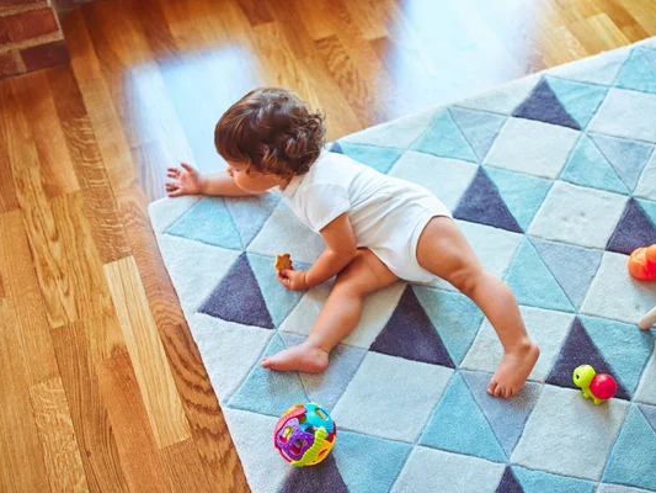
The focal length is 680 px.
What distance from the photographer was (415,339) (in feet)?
3.86

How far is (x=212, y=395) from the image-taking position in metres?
1.15

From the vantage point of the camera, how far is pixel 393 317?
47.4 inches

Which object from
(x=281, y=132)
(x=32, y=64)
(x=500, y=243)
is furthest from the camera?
(x=32, y=64)

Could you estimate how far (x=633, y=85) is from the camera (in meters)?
1.48

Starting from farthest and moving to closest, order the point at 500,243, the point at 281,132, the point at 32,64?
the point at 32,64 → the point at 500,243 → the point at 281,132

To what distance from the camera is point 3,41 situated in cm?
151

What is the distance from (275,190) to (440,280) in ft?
1.24

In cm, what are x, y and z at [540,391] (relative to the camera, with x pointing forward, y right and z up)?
(111, 35, -24)

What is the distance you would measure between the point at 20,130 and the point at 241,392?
0.80 m

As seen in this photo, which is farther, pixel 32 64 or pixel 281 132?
pixel 32 64

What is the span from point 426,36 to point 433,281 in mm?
682

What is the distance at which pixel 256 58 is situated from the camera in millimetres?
1589

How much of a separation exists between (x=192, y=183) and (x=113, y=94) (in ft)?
1.13

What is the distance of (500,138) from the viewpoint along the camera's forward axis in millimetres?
1411

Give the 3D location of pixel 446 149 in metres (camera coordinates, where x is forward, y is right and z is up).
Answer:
(1.40, 0.24, 0.20)

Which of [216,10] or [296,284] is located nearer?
[296,284]

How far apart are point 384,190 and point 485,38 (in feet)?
2.16

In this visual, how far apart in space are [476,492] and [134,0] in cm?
138

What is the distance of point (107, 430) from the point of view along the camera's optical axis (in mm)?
1127

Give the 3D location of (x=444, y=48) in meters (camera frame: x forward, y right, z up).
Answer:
(1.60, 0.27, 0.46)

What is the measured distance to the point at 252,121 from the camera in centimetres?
104

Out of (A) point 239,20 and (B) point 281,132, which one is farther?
(A) point 239,20
